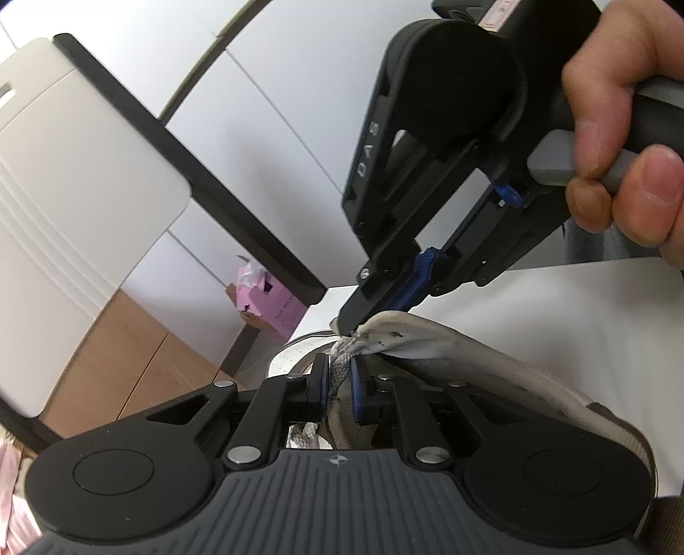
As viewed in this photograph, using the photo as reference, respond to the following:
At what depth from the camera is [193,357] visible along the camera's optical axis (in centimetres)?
62.1

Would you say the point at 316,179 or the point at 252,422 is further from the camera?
the point at 316,179

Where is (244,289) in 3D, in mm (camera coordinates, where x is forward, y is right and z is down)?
(841, -252, 11)

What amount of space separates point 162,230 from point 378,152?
0.845 feet

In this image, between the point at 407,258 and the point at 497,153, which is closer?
the point at 497,153

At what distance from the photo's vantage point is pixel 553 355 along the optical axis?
0.552 ft

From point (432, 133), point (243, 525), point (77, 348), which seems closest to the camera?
point (243, 525)

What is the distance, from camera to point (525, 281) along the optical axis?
218 mm

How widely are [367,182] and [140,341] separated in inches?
23.60

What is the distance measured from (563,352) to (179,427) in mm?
208

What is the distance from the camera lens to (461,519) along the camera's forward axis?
0.129 ft

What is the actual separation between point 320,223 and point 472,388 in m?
0.601

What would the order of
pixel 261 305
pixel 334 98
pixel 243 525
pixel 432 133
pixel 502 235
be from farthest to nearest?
1. pixel 261 305
2. pixel 334 98
3. pixel 502 235
4. pixel 432 133
5. pixel 243 525

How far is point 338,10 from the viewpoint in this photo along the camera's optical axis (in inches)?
11.76

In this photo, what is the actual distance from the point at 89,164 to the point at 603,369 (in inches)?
17.75

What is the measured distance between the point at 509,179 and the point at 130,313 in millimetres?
638

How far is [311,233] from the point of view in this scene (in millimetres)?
704

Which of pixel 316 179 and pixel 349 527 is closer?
pixel 349 527

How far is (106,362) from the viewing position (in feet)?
1.565

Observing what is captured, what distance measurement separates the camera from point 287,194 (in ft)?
2.080

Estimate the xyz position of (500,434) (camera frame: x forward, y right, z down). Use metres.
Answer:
(0.061, 0.037, 0.034)

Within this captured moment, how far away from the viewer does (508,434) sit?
0.198 feet

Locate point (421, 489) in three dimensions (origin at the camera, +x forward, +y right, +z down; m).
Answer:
(0.048, 0.015, 0.037)
